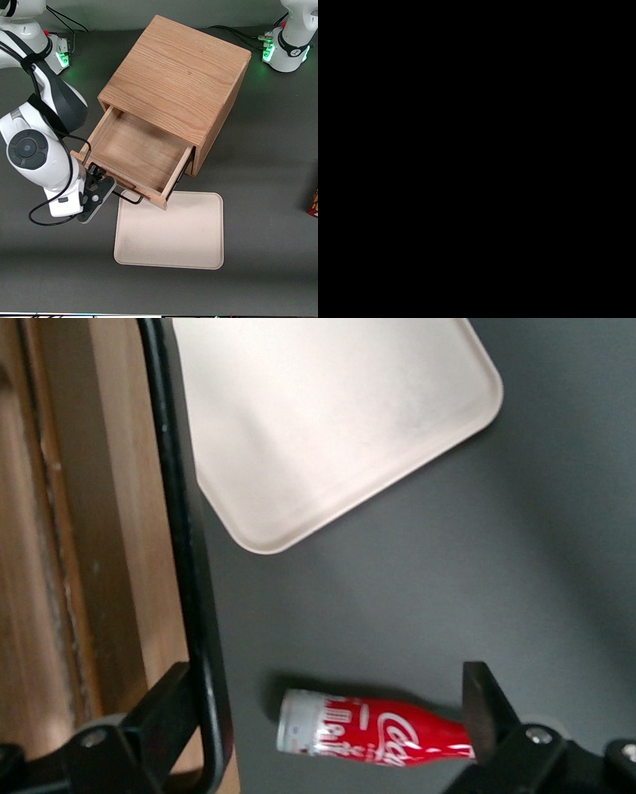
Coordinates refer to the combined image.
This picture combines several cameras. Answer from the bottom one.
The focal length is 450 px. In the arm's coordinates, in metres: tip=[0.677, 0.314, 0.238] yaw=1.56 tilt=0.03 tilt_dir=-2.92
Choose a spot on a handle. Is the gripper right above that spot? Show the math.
Handle: at (177, 504)
Where the gripper would land: (347, 545)
Offset right in the picture: about -0.039 m
Offset up in the picture: about 0.061 m
Picture right, in the arm's axes = (cos(yaw), sin(yaw)) = (cos(1.56), sin(1.56)) = (0.011, 1.000)
Picture up, in the arm's axes = (-sin(yaw), cos(yaw)) = (-1.000, 0.011)
Move = offset right * picture right + offset up * picture up = -0.039 * (0.011, 1.000) + 0.061 * (-1.000, 0.011) = (-0.061, -0.038) m
Target = tip + move = (0.677, 0.314) + (-0.061, -0.038) = (0.616, 0.276) m
Length of the move = sqrt((-0.061)^2 + (-0.038)^2) = 0.072 m
Lined up (within 0.02 m)? 0.072 >= 0.02, so no
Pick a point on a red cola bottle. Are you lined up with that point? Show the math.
Red cola bottle: at (373, 730)
Where the gripper would land: (347, 545)
Offset right in the picture: about 0.019 m
Offset up in the picture: about -0.154 m
Picture right, in the arm's axes = (cos(yaw), sin(yaw)) = (cos(1.56), sin(1.56)) = (0.011, 1.000)
Picture up, in the arm's axes = (-sin(yaw), cos(yaw)) = (-1.000, 0.011)
Move = offset right * picture right + offset up * picture up = 0.019 * (0.011, 1.000) + (-0.154) * (-1.000, 0.011) = (0.154, 0.017) m
Target = tip + move = (0.677, 0.314) + (0.154, 0.017) = (0.831, 0.331) m
Length of the move = sqrt(0.154^2 + 0.017^2) = 0.155 m
Lined up (within 0.02 m)? 0.155 >= 0.02, so no
